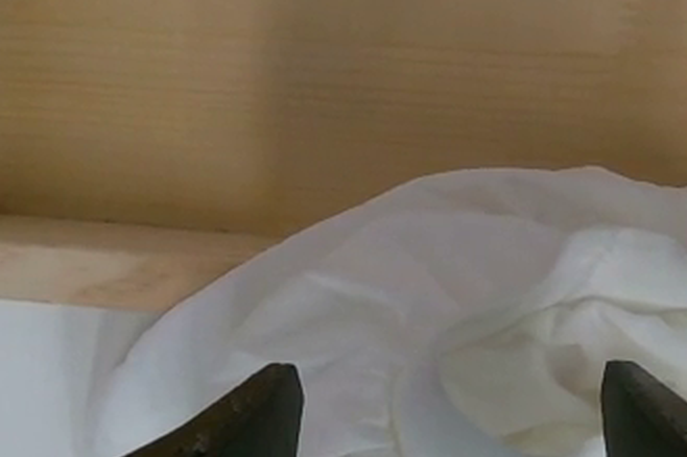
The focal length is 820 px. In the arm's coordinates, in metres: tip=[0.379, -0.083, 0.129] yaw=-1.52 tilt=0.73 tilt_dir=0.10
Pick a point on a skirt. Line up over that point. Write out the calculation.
Skirt: pixel (577, 341)
Going straight down, the gripper lands at: (452, 338)
Error right in the image ≈ 0.028 m
Error up in the image ≈ -0.002 m
Image right, in the arm's axes = (cos(yaw), sin(yaw)) = (cos(-1.52), sin(-1.52)) = (0.051, -0.999)
Image up, in the arm's axes = (-sin(yaw), cos(yaw)) = (0.999, 0.051)
Move = error right × image right + error up × image up = 0.028 × (0.051, -0.999) + (-0.002) × (0.999, 0.051) = (-0.001, -0.028) m
New position = tip + move = (0.379, -0.083) + (-0.001, -0.028) = (0.378, -0.111) m
Distance to move = √((-0.001)² + (-0.028)²) = 0.028 m
Lined up before moving (within 0.02 m)? 0.028 ≥ 0.02, so no
